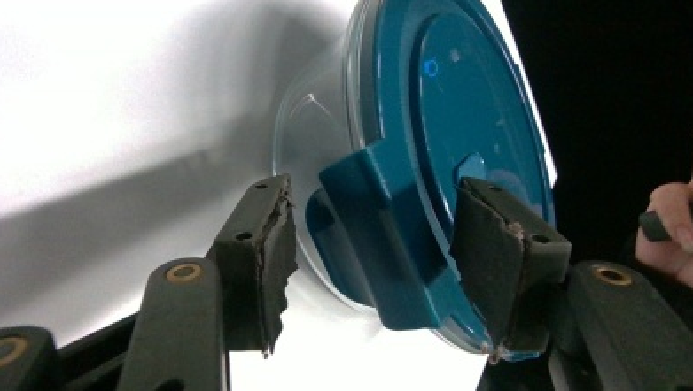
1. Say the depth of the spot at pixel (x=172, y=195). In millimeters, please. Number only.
121
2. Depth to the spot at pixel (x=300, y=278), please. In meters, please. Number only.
0.15
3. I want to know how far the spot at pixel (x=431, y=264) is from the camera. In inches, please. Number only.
3
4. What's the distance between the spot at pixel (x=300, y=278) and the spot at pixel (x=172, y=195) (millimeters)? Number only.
59
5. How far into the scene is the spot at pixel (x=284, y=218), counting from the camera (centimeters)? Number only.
9
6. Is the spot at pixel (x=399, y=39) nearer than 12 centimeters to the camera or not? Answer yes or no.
Yes
